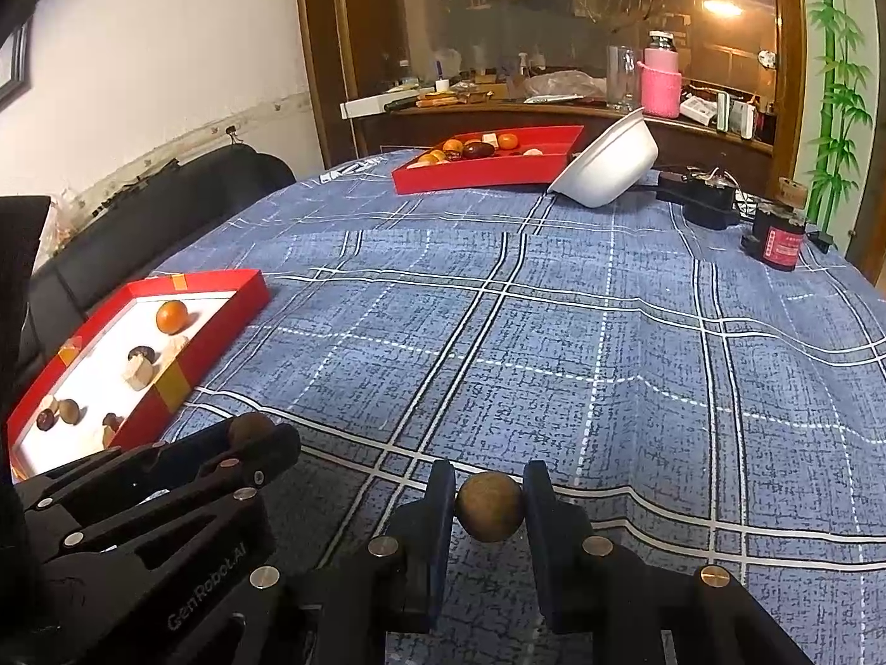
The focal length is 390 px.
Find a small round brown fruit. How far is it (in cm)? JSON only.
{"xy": [489, 500], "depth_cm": 10.5}
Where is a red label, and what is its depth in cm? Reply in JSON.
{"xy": [781, 246], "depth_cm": 27.9}
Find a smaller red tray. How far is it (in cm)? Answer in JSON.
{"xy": [503, 168], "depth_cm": 41.9}
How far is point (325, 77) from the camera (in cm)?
103.2
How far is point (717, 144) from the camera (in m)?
0.536
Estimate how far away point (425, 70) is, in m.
0.980
